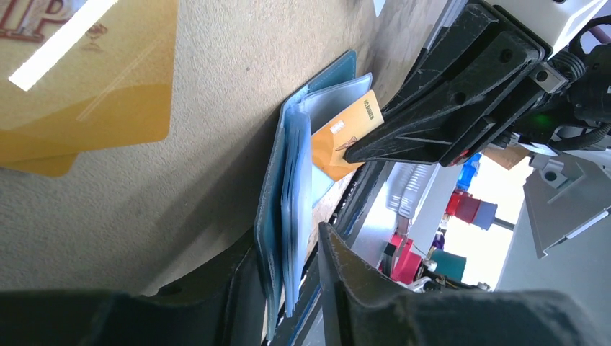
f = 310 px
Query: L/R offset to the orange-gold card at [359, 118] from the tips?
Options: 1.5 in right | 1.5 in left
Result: 1.5 in right
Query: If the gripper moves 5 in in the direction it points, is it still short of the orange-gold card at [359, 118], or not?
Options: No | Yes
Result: No
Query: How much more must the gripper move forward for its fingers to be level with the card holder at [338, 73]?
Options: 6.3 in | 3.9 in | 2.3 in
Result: 3.9 in
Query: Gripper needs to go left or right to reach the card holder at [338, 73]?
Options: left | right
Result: right
